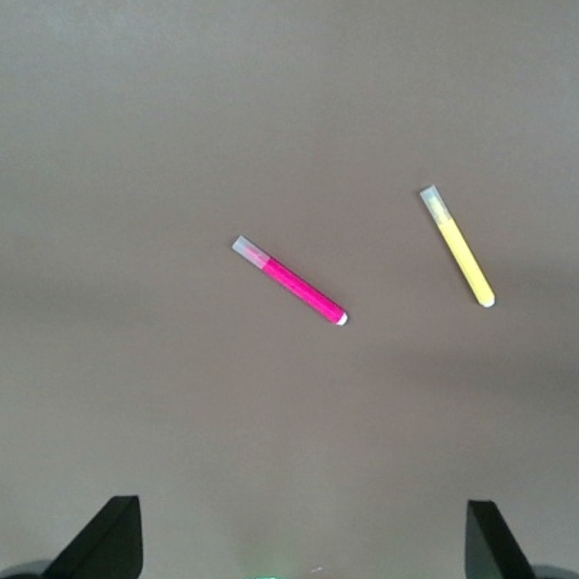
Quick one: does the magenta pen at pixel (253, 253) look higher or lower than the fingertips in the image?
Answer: In the image, the magenta pen at pixel (253, 253) appears higher than the fingertips.
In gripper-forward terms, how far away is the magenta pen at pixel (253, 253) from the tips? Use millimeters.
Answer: It's 386 millimeters.
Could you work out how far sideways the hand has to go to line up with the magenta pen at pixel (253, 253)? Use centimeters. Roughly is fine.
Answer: Should be 7 centimeters to the left.
